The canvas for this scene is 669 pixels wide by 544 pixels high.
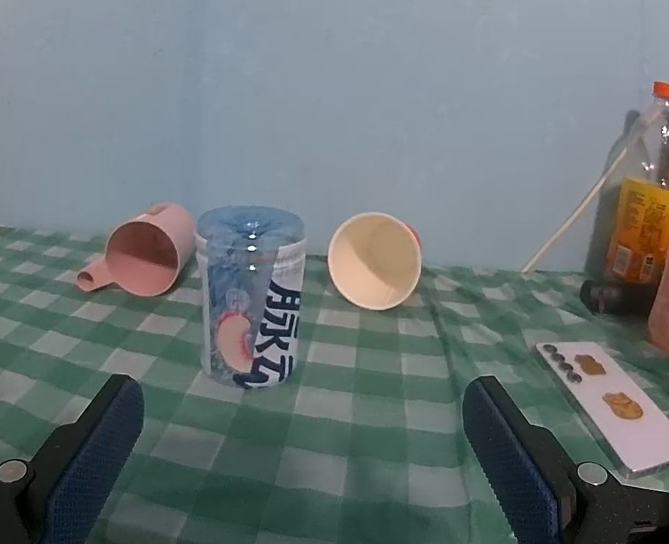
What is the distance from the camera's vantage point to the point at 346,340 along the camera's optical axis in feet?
1.135

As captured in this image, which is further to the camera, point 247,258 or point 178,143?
point 178,143

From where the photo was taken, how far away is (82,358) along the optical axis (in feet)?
0.909

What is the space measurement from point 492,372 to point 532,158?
0.295m

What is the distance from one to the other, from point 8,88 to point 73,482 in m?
0.645

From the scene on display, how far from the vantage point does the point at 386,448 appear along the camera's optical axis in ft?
0.768

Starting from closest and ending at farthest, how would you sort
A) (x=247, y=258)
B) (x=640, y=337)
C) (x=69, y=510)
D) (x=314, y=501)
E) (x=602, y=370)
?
(x=69, y=510), (x=314, y=501), (x=247, y=258), (x=602, y=370), (x=640, y=337)

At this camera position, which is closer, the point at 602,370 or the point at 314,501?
the point at 314,501

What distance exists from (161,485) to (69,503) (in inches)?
5.76

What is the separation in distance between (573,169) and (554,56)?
14.0 cm

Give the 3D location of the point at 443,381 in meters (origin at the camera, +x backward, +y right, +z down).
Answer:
(-0.301, 0.078, 0.078)

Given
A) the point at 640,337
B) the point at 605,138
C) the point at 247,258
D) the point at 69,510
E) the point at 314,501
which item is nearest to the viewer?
the point at 69,510

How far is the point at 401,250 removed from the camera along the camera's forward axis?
16.01 inches

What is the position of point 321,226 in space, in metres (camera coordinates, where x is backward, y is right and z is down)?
(-0.520, -0.015, -0.054)

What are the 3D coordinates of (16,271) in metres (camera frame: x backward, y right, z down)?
(-0.391, -0.347, 0.001)

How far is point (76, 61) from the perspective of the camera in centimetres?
45.1

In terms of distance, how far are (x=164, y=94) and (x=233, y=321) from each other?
1.154 ft

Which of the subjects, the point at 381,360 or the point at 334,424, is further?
the point at 381,360

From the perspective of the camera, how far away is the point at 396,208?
509mm

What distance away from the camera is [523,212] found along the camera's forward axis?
503 millimetres

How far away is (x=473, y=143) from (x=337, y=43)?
0.191m

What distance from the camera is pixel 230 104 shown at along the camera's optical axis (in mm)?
472

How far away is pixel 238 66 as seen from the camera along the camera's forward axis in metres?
0.456
